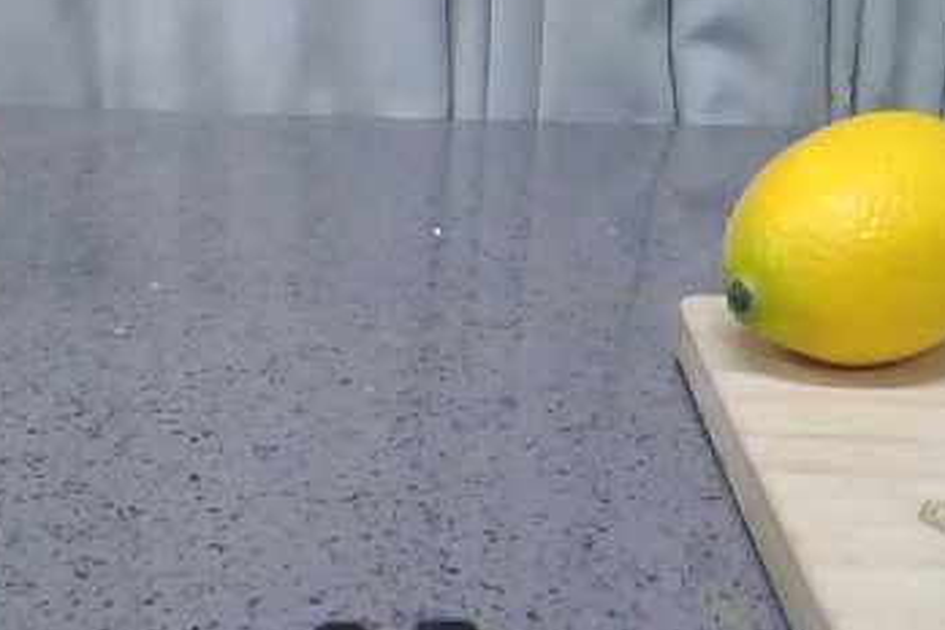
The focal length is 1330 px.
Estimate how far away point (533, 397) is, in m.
0.389
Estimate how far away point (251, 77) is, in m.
0.723
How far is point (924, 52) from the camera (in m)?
0.727
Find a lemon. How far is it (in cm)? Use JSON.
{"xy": [870, 243], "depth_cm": 34.1}
